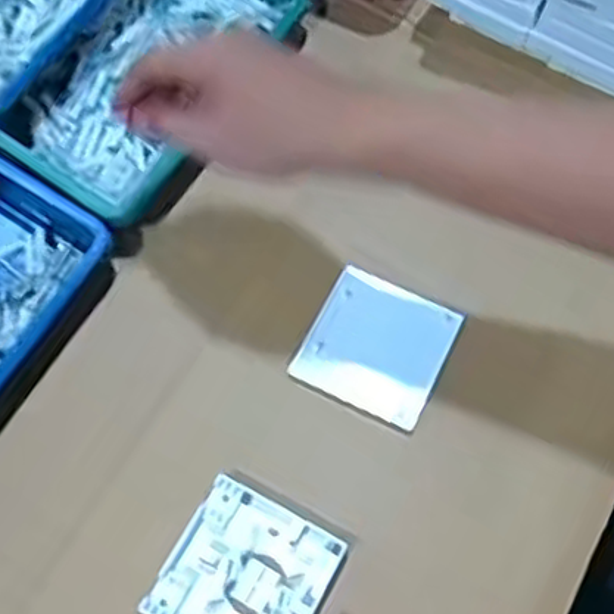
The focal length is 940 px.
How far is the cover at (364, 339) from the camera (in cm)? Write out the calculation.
Edge pixels: (314, 320), (438, 378)
Actual size ≈ 8.9 cm
Size in the image = sqrt((438 - 314)^2 + (378 - 320)^2) = 137 px
Distance = focal length * actual size / size in the image = 940 * 8.9 / 137 = 61.1 cm
